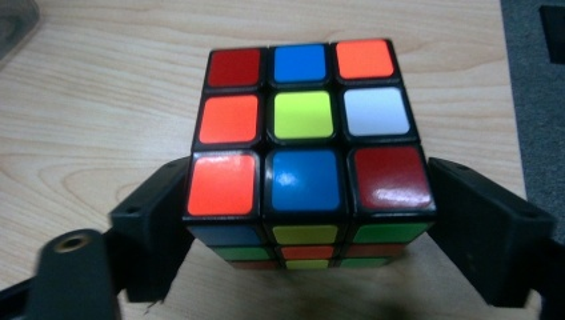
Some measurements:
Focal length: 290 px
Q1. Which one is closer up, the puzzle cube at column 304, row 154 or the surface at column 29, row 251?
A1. The puzzle cube at column 304, row 154

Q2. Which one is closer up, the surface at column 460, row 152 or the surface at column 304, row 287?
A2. The surface at column 304, row 287

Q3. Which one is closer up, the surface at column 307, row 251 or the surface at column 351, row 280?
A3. The surface at column 307, row 251

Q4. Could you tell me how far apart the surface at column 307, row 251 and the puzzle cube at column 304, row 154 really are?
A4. 28 millimeters

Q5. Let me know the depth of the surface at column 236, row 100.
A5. 69 millimeters

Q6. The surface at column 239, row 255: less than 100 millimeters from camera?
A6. Yes

